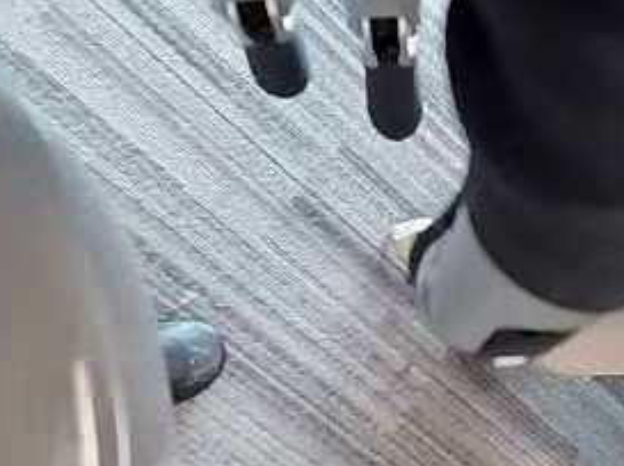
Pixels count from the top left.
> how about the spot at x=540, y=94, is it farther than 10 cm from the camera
no
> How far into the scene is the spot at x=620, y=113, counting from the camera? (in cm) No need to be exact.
6 cm
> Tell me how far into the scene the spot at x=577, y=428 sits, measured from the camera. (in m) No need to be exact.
0.69 m
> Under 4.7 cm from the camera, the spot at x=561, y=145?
no
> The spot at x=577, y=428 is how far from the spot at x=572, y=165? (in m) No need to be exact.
0.71 m
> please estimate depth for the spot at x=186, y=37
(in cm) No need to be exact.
62 cm
